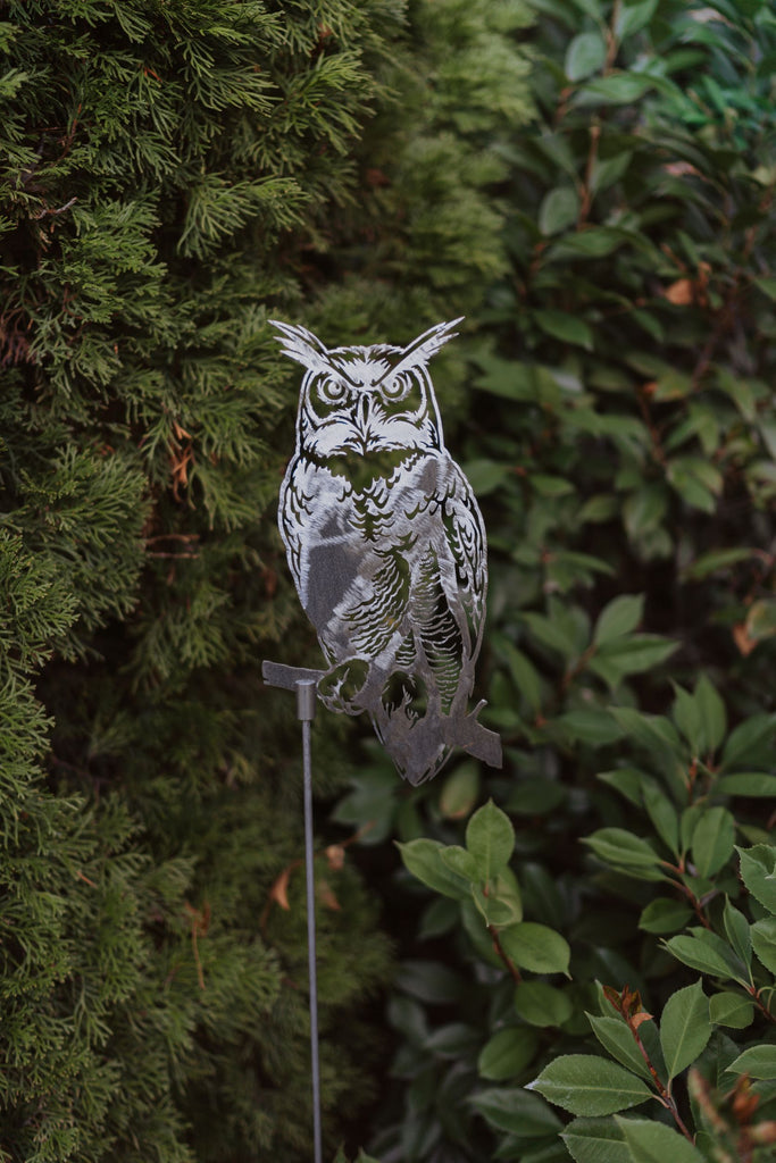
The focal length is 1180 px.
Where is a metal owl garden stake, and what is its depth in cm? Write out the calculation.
Pixel: (385, 546)
Endpoints: (350, 348), (427, 777)
Size in pixels = √((427 − 350)² + (777 − 348)²) = 436 px
Physical size ≈ 28.0 cm
Depth = focal length × physical size / size in pixels = 1180 × 28.0 / 436 = 75.8 cm
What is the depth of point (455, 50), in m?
1.007
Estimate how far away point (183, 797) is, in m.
0.904
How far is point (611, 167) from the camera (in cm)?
102.5
